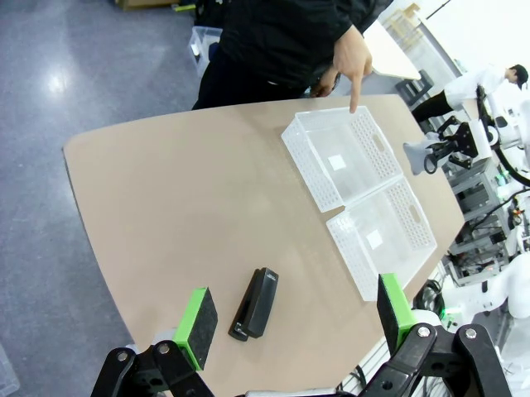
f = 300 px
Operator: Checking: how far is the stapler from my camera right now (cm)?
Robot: 42.2 cm
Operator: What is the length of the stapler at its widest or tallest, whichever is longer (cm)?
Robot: 12.0 cm
